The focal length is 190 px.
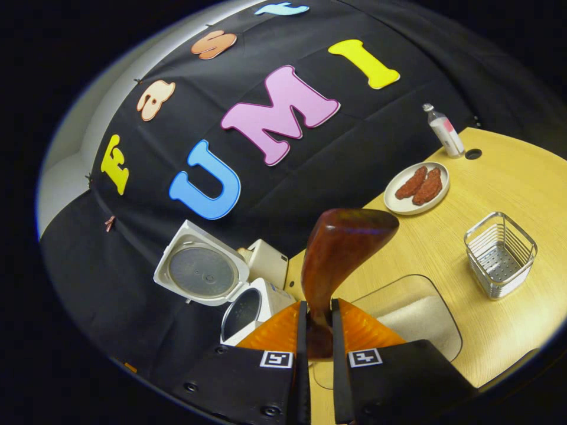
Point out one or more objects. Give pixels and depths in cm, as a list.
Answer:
- plate [417,187]: 41.2 cm
- small bottle [445,130]: 30.2 cm

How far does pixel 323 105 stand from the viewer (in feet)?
1.839

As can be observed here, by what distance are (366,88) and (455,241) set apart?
2.060ft

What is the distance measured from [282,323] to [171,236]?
3.209ft

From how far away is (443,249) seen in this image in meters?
0.255

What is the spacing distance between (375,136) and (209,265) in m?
0.723

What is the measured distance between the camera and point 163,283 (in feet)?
1.430

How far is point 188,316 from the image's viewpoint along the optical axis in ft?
2.981

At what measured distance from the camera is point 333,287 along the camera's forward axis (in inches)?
4.02

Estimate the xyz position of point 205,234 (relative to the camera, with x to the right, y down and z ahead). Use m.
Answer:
(-0.202, 0.062, 0.454)

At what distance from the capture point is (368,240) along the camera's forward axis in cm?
8.2

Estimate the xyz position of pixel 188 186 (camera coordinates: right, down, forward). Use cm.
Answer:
(-44.5, -13.5, 78.7)

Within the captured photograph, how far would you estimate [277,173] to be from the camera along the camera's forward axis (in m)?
0.718

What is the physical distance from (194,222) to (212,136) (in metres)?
0.458

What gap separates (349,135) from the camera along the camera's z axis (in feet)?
1.955

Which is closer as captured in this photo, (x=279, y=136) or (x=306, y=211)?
(x=279, y=136)

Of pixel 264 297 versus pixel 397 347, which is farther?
pixel 264 297

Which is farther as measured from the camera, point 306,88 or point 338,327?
point 306,88
